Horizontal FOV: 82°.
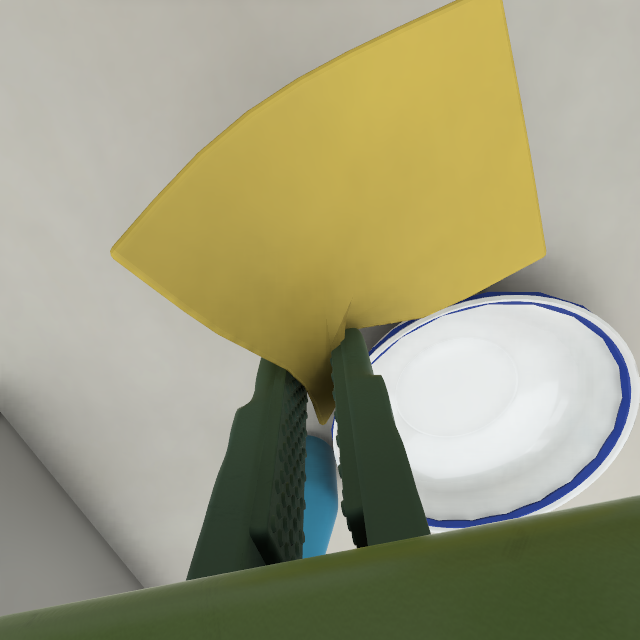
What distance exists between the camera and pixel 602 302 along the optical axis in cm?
27.1

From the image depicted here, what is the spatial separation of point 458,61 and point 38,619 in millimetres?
142

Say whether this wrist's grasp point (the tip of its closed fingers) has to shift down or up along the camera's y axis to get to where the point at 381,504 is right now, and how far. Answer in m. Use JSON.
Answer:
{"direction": "down", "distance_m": 0.023}

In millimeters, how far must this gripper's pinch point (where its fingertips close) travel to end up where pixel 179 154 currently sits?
161

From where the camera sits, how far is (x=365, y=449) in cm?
7.3

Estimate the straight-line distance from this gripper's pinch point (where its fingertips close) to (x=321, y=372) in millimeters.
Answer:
36

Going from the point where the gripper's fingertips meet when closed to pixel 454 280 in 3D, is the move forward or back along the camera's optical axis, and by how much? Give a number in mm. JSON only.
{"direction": "back", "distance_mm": 26}

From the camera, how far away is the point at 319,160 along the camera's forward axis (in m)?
0.096

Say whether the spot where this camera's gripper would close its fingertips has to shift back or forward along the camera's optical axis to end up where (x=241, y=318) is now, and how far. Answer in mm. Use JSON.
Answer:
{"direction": "back", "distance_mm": 49}

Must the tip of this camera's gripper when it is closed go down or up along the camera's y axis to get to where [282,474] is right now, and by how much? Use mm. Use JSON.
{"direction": "down", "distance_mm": 25}

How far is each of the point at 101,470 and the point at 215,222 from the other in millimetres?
342

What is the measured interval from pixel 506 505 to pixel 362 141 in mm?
312

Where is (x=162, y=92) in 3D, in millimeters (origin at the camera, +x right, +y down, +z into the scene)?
(-91, -132, 211)

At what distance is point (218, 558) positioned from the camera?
0.199ft

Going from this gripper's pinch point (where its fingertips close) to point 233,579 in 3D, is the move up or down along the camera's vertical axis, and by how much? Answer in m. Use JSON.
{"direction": "down", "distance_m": 0.024}

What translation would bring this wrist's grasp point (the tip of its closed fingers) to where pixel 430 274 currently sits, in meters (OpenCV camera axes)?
(0.037, -0.023, -0.028)

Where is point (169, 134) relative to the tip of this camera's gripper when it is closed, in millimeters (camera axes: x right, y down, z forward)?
(-90, -120, 74)

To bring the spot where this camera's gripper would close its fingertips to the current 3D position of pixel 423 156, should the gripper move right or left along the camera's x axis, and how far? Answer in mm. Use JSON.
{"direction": "right", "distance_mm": 31}

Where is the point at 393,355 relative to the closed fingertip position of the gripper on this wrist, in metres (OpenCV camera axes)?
(0.056, 0.018, 0.124)

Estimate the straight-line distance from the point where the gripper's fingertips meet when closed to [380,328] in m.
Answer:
0.140
